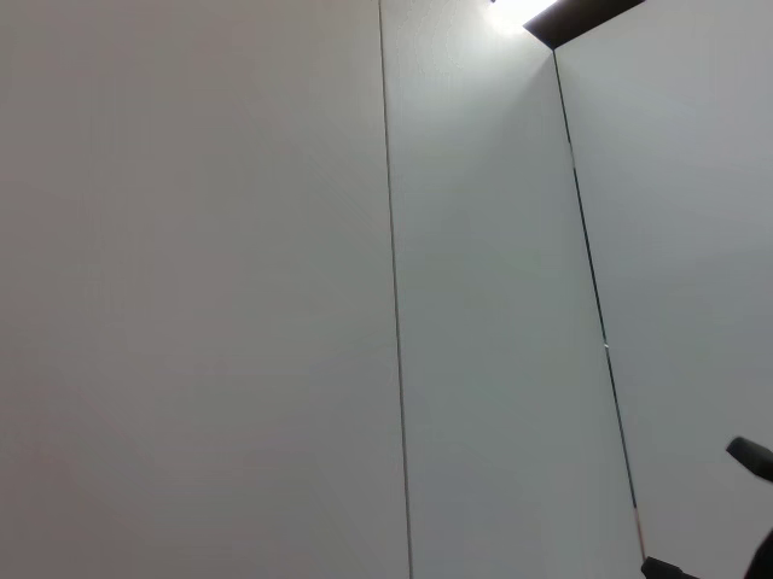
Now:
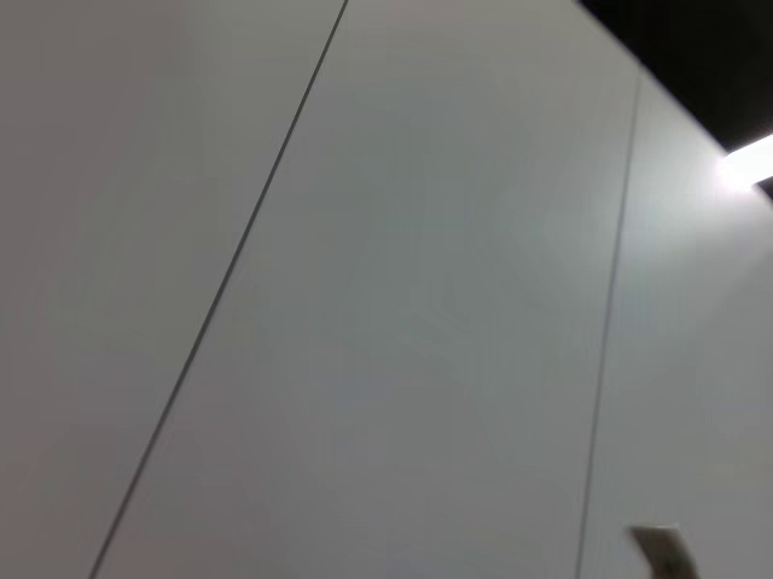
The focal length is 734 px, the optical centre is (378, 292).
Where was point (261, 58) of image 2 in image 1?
out of view
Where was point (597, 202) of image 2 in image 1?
[356, 53]
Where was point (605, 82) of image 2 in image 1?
out of view
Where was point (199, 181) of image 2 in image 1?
out of view
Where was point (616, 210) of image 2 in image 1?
[378, 59]
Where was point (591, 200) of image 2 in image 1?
[349, 52]
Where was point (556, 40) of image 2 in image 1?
out of view
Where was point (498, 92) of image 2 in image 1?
out of view
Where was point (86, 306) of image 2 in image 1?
out of view
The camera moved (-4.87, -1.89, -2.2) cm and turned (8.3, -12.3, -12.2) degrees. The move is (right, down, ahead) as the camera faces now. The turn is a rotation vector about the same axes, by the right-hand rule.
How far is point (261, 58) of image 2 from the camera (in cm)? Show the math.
In image 1: out of view, so can't triangulate
Depth by eye ≈ 52.3 cm
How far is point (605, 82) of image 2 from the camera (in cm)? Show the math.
In image 1: out of view, so can't triangulate
Depth by eye ≈ 79.7 cm
